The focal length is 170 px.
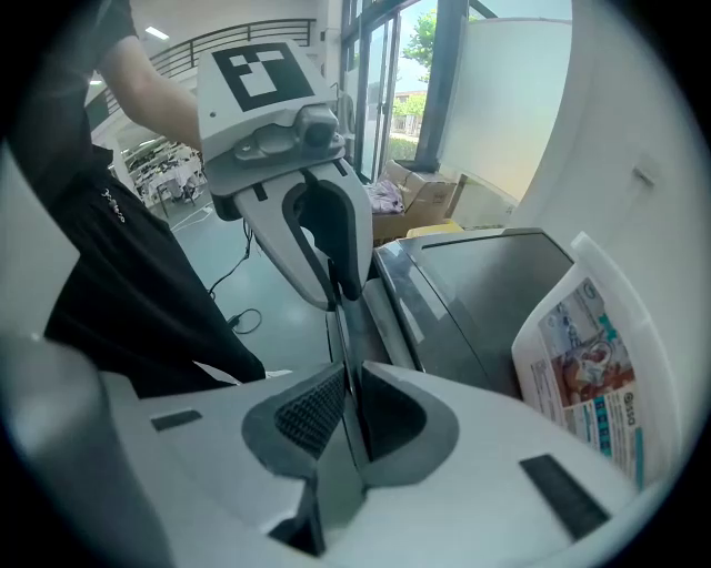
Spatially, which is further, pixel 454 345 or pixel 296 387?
pixel 454 345

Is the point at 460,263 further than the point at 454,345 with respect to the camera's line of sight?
Yes

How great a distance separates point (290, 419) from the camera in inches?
2.02

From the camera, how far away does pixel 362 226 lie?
5.01 inches

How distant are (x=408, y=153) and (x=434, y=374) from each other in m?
2.043

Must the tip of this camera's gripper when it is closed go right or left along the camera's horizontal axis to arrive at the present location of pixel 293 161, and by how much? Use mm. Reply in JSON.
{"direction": "left", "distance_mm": 35}

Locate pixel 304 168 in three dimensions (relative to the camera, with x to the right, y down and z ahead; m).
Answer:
(-0.036, -0.081, 0.104)

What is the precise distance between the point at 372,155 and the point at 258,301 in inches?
85.71

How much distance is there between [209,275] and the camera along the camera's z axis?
1.243 metres

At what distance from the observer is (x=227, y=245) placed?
148.6 centimetres

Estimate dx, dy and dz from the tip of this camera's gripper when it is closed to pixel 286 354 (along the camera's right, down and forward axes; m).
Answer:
(-0.397, 0.379, 0.791)

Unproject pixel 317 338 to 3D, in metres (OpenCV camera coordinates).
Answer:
(-0.229, 0.352, 0.974)

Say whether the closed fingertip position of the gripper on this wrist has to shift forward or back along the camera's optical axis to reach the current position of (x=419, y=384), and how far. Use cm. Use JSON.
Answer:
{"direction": "back", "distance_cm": 4.1}

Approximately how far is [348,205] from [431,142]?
151.6 centimetres

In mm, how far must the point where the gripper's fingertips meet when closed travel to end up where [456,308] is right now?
99

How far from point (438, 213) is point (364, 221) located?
1119 millimetres

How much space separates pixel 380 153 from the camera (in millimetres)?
1772

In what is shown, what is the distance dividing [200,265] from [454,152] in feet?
8.093

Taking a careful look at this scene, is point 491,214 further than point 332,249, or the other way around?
point 491,214

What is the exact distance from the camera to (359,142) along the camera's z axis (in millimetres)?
2098

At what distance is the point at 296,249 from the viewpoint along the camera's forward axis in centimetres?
10.3

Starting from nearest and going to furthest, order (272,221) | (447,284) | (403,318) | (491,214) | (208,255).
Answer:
(272,221) → (403,318) → (447,284) → (491,214) → (208,255)

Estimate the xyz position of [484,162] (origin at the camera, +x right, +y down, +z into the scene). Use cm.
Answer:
(87.3, -79.8, 81.3)

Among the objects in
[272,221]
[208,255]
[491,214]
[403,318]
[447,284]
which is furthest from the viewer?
[208,255]

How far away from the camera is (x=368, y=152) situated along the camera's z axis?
2.062 metres

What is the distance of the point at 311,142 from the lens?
0.090m

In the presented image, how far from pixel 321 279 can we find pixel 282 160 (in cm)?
8.4
